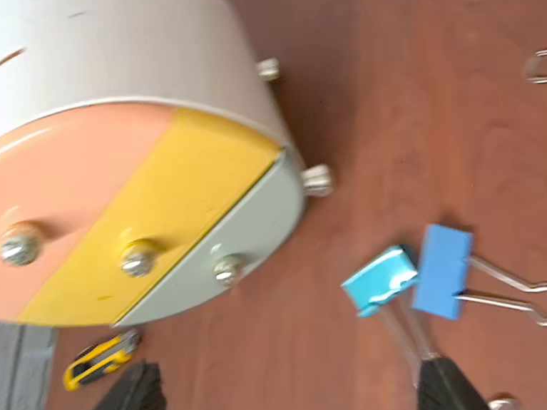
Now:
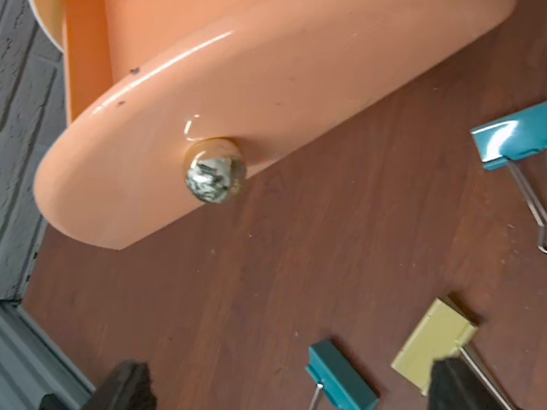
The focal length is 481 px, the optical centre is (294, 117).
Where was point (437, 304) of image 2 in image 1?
out of view
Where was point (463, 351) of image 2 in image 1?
out of view
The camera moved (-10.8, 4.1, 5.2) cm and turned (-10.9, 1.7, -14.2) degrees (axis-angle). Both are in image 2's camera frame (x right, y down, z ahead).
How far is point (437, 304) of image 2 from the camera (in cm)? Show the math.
In image 1: out of view, so can't triangulate
Depth by eye: about 29.0 cm
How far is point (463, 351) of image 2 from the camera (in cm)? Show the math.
In image 1: out of view, so can't triangulate
Depth by eye: about 28.6 cm
